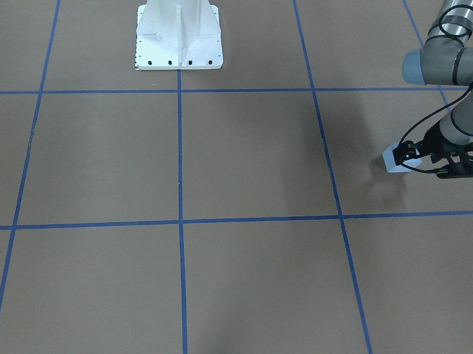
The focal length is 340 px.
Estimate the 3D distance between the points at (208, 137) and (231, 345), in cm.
51.5
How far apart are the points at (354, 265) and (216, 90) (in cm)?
60.1
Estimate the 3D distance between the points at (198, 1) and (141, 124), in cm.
37.8
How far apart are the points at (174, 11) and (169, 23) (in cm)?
5.5
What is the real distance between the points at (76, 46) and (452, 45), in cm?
98.6
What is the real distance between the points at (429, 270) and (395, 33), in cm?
78.3
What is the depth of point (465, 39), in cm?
71.2
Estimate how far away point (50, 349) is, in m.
0.707
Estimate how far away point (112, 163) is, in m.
0.890
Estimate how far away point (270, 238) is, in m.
0.831
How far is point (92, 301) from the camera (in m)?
0.752
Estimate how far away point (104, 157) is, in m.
0.899
